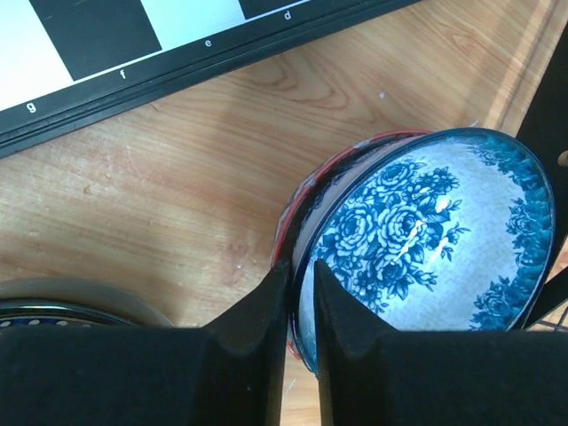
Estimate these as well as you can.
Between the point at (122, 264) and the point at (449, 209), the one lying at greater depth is the point at (122, 264).
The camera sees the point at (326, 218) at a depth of 12.3 cm.
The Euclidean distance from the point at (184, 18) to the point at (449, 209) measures 13.5 cm.
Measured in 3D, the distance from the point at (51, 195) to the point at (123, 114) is 4.9 cm.
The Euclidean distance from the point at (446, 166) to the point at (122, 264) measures 15.7 cm.
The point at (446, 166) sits 15.4 cm from the camera.
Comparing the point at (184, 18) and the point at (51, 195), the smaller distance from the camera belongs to the point at (184, 18).
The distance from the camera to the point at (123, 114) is 17.5 cm.
